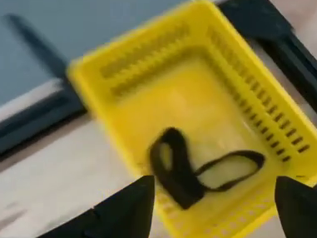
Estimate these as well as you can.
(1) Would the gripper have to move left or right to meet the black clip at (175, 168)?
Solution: left
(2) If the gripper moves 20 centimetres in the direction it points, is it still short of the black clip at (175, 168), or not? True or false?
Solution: false
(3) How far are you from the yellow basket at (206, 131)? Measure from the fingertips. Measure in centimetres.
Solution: 12.4 centimetres
